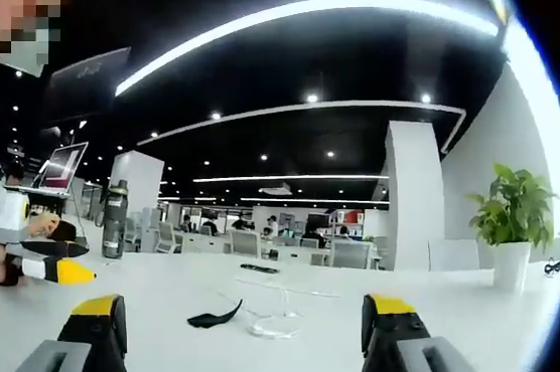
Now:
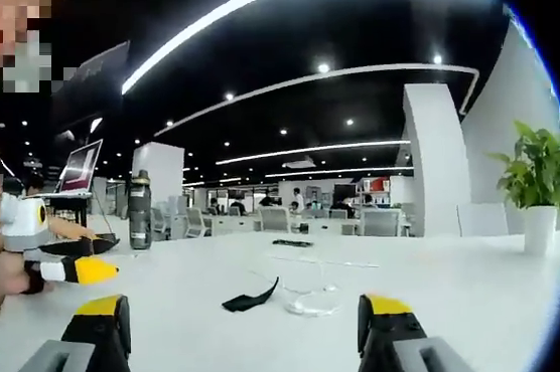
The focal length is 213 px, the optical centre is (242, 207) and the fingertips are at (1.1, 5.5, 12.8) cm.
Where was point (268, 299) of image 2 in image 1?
[230, 319]
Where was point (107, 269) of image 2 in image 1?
[85, 274]
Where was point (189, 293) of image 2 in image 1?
[157, 306]
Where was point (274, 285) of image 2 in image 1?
[237, 306]
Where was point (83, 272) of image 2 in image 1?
[63, 274]
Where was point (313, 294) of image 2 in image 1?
[273, 318]
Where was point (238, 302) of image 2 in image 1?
[202, 319]
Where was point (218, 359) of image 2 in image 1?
[181, 369]
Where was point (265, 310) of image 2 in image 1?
[226, 329]
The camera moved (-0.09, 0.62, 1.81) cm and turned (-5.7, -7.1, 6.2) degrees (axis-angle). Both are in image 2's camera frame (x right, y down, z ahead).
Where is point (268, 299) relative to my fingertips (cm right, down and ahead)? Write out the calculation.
Match in image 1: (230, 319)
Lens distortion: too large to triangulate
Depth by eye ~ 27.4 cm
Right of the camera ~ 3.5 cm
Down from the camera ~ 12.8 cm
Offset = (right, down, depth) - fingertips = (3.5, 12.8, 27.4) - (1.1, 5.5, 12.8) = (2.4, 7.3, 14.6) cm
Would closing now pinch that exact spot? no
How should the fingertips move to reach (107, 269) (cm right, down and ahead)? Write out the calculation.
Match in image 1: (85, 274)
Lens distortion: too large to triangulate
Depth by eye ~ 19.2 cm
Right of the camera ~ -14.9 cm
Down from the camera ~ 6.9 cm
Offset = (right, down, depth) - fingertips = (-14.9, 6.9, 19.2) - (1.1, 5.5, 12.8) = (-16.0, 1.4, 6.4) cm
Would closing now pinch that exact spot? no
